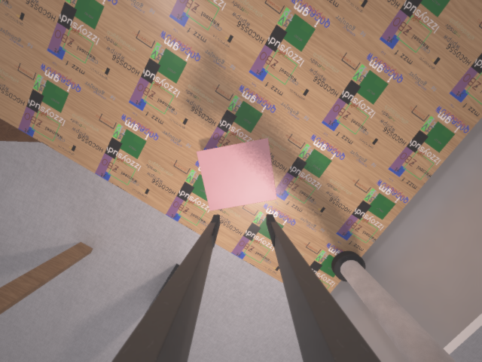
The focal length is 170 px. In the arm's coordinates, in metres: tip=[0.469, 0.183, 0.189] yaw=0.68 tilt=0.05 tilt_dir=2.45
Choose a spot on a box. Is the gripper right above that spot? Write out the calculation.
Box: pixel (237, 174)
Spot straight below the gripper: (243, 176)
Gap right in the image ≈ -0.013 m
Gap up in the image ≈ 0.005 m
Image right, in the arm's axes = (cos(yaw), sin(yaw)) = (cos(0.68), sin(0.68)) = (0.778, 0.629)
Image up, in the arm's axes = (-sin(yaw), cos(yaw)) = (-0.629, 0.778)
Move = gap right · image right + gap up · image up = -0.013 · (0.778, 0.629) + 0.005 · (-0.629, 0.778) = (-0.013, -0.004) m
Target = tip + move = (0.469, 0.183) + (-0.013, -0.004) = (0.456, 0.179) m
Length of the move = √((-0.013)² + (-0.004)²) = 0.014 m
Lined up (within 0.02 m)? 0.014 < 0.02, so yes
